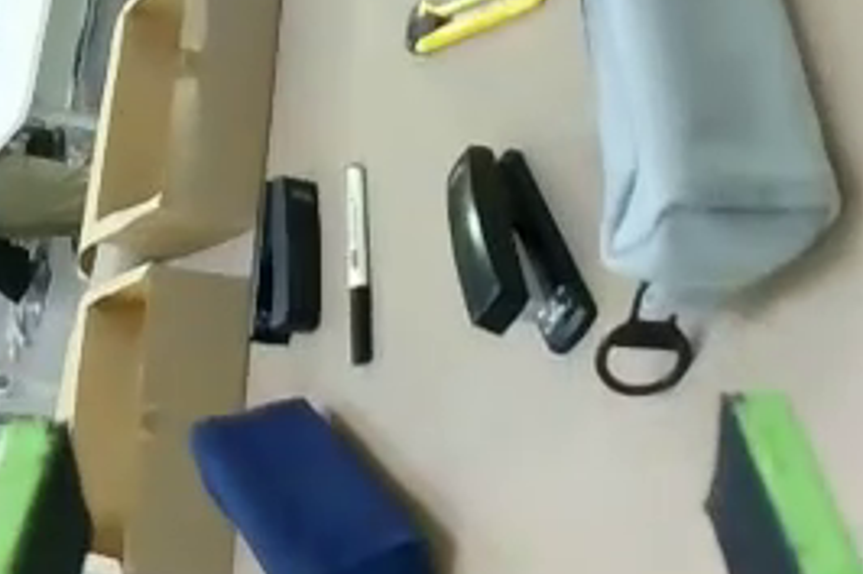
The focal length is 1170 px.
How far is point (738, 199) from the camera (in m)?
0.39
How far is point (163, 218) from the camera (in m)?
0.91
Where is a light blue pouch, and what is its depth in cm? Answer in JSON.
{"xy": [695, 56], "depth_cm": 41.5}
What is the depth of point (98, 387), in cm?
100.4
